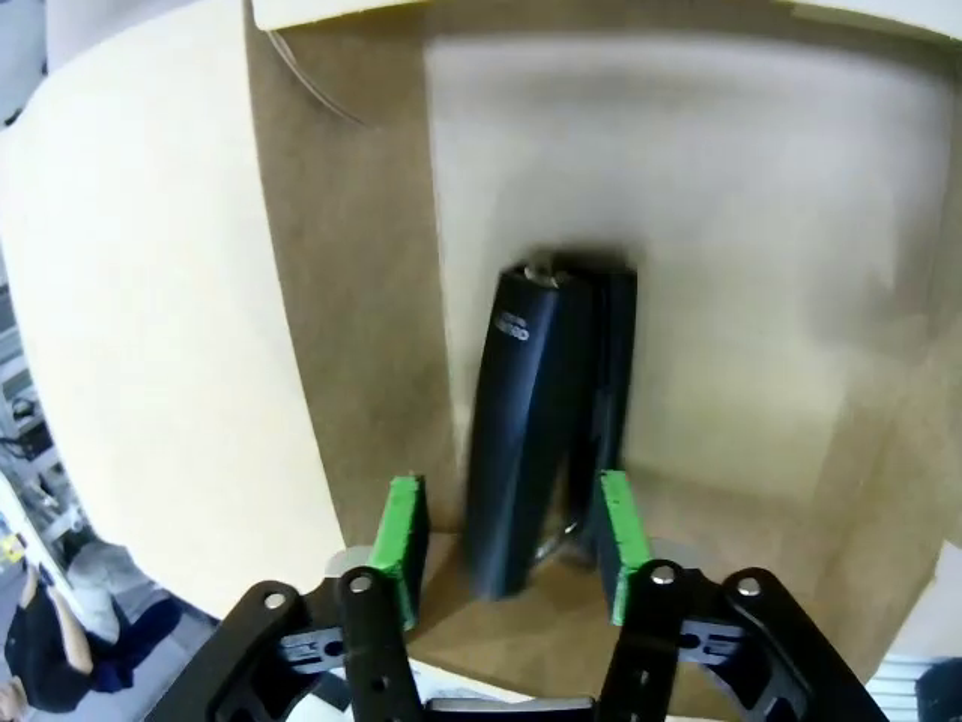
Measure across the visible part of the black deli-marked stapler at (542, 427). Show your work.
Physical span ≈ 5.5 cm
Opposite edges: (474, 419), (620, 437)
Apparent span = √((620 - 474)² + (437 - 419)²) = 147 px
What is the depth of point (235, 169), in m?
0.122
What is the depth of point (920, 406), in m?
0.140
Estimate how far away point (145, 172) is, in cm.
13.2
